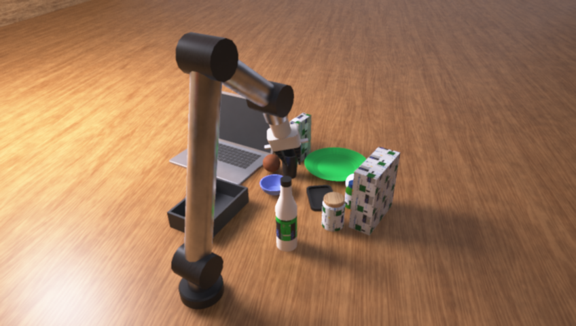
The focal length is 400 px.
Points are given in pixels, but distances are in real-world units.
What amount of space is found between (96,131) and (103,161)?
0.30 metres

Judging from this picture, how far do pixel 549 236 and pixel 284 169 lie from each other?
2.800 feet

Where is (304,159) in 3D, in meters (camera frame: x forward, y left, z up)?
(1.567, -0.066, 0.015)

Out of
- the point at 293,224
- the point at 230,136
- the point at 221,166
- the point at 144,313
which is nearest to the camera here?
the point at 144,313

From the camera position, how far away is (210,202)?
882 mm

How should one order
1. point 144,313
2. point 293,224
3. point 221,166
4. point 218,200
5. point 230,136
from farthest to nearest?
point 230,136, point 221,166, point 218,200, point 293,224, point 144,313

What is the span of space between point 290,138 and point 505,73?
1.91 meters

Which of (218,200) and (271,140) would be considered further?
(218,200)

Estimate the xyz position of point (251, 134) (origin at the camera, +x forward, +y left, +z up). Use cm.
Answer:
(159.6, 14.7, 11.4)

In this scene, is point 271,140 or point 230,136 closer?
point 271,140

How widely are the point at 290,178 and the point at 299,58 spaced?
182.7 centimetres

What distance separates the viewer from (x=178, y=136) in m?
1.74

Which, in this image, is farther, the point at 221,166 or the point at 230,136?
the point at 230,136

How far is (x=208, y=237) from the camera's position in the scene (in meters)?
0.91

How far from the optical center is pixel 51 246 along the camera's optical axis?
1.16 metres

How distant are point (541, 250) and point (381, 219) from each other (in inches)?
17.76

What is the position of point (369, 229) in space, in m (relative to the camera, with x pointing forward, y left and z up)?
(1.175, -0.243, -0.197)

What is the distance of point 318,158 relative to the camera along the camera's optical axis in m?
1.55

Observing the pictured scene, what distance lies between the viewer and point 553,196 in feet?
4.41

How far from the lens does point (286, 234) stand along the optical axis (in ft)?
3.61

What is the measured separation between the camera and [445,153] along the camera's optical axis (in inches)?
62.69

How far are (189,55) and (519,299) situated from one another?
0.97 metres

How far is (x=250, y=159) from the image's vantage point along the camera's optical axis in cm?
154.1
